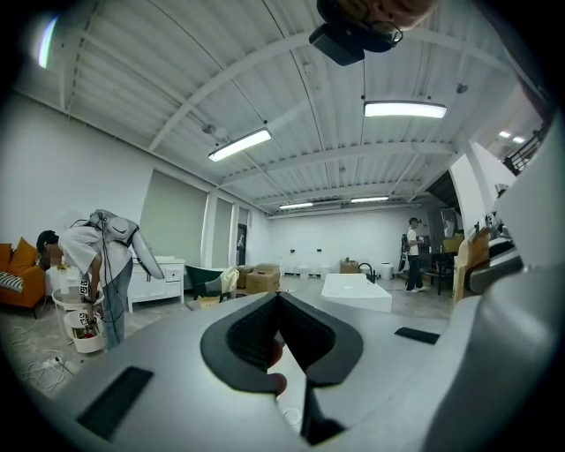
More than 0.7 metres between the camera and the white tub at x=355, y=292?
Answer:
Yep
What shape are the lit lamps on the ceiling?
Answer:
They are long, narrow rectangles.
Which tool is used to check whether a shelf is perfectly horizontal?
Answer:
A spirit level
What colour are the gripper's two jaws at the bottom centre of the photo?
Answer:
Black or dark grey
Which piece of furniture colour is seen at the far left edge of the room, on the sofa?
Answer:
Orange
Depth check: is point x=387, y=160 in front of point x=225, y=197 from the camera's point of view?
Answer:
Yep
